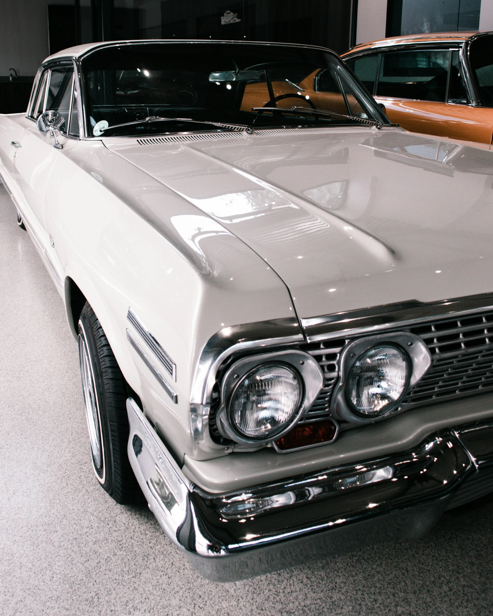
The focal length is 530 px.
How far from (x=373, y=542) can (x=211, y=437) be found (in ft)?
1.41

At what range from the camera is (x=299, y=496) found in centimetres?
103

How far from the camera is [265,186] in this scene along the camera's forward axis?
1543 mm

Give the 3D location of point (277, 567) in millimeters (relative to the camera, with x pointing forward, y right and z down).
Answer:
(1061, 62, 515)

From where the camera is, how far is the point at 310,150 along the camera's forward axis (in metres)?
2.02

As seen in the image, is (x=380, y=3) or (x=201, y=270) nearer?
(x=201, y=270)

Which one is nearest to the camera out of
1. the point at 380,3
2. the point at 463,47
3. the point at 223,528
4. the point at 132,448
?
the point at 223,528

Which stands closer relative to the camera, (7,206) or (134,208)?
(134,208)

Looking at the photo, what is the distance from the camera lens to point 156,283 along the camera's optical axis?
1.13 meters

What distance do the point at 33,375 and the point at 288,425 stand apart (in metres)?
1.70

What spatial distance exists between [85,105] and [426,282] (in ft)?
5.36

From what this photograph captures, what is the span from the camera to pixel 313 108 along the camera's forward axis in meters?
2.60

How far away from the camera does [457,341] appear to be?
1.14 meters

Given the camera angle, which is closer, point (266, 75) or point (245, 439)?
point (245, 439)

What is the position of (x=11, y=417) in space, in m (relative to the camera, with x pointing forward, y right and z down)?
(2.08, -0.92, 0.43)

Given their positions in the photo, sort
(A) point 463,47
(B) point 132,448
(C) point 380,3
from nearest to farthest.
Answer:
(B) point 132,448 → (A) point 463,47 → (C) point 380,3

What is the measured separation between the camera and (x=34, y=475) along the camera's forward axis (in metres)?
1.77

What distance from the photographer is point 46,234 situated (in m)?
2.15

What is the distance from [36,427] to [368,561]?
1279mm

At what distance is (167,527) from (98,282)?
0.65 meters

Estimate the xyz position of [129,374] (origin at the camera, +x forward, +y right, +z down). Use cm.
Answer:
(129, -28, 16)

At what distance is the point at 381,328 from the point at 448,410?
1.07 ft

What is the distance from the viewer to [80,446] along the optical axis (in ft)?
6.36
